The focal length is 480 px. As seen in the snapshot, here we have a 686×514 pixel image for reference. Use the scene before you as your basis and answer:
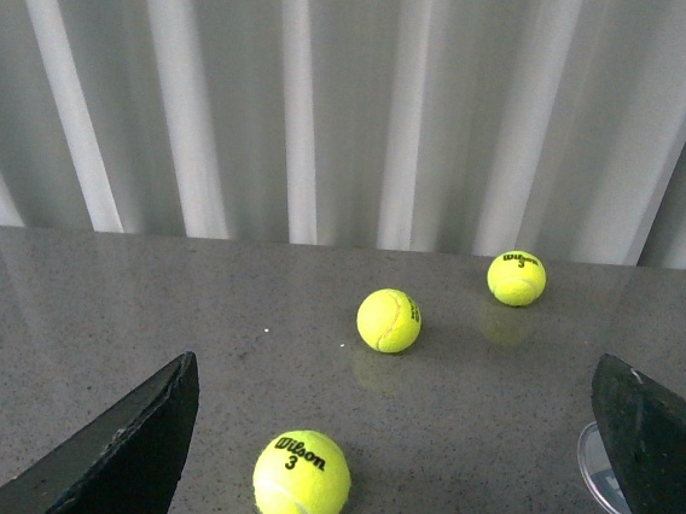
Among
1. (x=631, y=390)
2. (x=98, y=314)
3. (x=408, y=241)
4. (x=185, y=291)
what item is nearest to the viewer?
(x=631, y=390)

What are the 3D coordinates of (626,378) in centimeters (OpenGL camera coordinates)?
(5.3, -2.3, -8.9)

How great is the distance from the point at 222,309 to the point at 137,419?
507 millimetres

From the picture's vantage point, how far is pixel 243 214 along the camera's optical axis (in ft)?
2.35

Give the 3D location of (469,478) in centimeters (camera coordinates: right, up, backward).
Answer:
(10.3, -18.0, -38.4)

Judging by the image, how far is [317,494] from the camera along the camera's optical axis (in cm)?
31.5

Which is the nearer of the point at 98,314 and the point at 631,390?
the point at 631,390

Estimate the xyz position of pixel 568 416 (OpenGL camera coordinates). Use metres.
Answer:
(0.213, -0.151, -0.447)

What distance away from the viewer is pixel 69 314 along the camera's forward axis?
1.798ft

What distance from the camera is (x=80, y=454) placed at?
68 millimetres

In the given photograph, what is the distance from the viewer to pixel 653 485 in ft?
0.27

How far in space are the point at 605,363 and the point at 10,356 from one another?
55.7 centimetres

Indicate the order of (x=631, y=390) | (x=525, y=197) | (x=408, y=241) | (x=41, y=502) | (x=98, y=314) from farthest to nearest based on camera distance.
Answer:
(x=408, y=241), (x=525, y=197), (x=98, y=314), (x=631, y=390), (x=41, y=502)

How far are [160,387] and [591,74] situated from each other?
0.66 meters

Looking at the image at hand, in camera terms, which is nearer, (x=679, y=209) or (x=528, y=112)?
(x=528, y=112)

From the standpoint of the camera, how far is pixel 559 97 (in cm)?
59.2

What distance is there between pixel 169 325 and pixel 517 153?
482 mm

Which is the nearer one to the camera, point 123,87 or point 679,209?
point 123,87

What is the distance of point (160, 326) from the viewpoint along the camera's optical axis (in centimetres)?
53.7

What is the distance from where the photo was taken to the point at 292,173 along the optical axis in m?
0.67

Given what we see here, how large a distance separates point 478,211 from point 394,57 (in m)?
0.24

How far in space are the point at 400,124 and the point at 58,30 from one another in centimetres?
42.0

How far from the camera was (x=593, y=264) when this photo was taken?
71.2 cm
